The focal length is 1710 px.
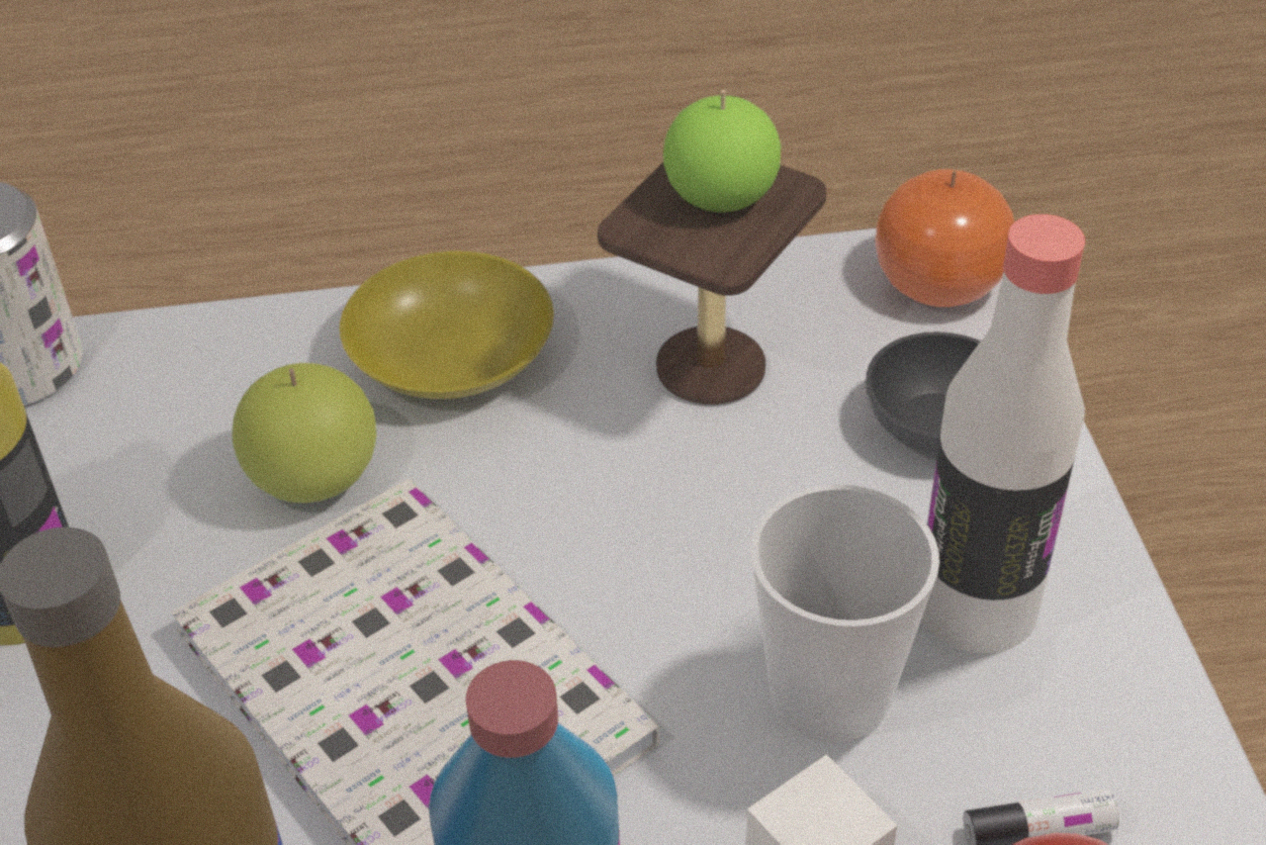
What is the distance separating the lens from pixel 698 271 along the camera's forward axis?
2.813ft

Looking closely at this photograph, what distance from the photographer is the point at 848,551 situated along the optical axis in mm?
789

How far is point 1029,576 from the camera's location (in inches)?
31.17

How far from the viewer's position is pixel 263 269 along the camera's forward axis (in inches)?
81.18

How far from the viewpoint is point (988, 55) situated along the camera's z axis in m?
2.36

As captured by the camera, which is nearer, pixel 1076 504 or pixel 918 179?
pixel 1076 504

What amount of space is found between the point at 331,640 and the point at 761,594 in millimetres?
218

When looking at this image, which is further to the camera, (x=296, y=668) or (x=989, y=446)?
(x=296, y=668)

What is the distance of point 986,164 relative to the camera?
2184 mm

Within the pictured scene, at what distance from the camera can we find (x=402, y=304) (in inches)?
39.52

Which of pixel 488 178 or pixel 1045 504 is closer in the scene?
pixel 1045 504

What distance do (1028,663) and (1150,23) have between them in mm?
1814

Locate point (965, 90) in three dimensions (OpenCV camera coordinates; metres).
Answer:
(0.449, -0.447, 2.304)

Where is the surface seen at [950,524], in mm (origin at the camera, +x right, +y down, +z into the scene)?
(145, 47, 780)

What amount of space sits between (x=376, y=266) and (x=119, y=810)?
5.178 feet

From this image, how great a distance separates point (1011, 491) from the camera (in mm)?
747

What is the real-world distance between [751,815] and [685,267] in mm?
283
